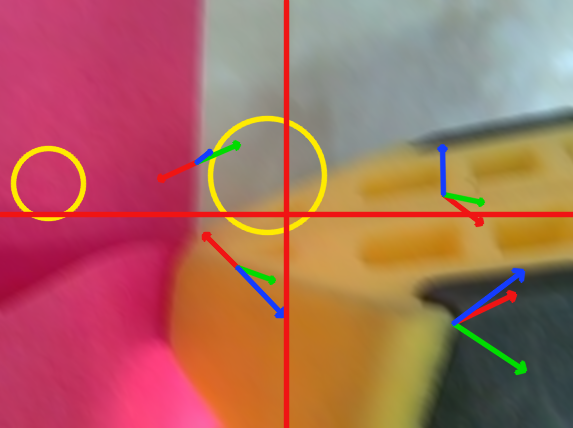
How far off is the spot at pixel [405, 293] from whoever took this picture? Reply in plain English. The spot at pixel [405, 293] has a depth from the camera of 76 mm.
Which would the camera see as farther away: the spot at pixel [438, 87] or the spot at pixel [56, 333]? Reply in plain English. Between the spot at pixel [438, 87] and the spot at pixel [56, 333], the one lying at greater depth is the spot at pixel [438, 87].
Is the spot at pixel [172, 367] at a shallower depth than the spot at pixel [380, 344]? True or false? false
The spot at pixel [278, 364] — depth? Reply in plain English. Measured from the camera, the spot at pixel [278, 364] is 88 mm away.
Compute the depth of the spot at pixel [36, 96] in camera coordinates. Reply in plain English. The photo places the spot at pixel [36, 96] at a depth of 96 mm.
